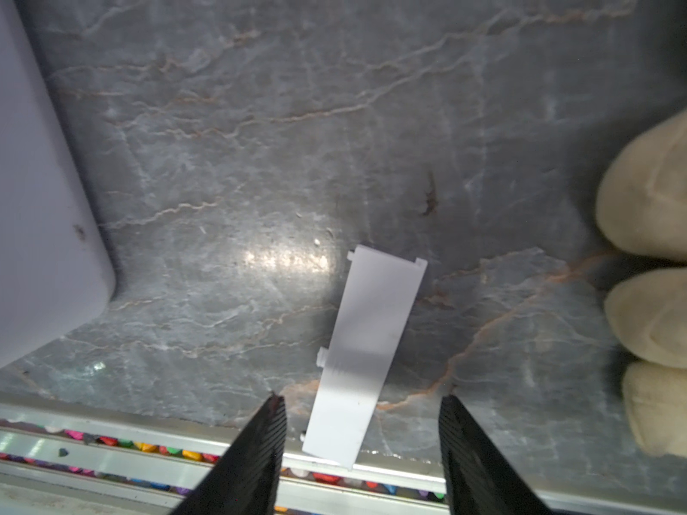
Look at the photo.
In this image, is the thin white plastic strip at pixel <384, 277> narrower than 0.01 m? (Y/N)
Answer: N.
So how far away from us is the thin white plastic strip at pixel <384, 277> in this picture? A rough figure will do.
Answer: 10 cm.
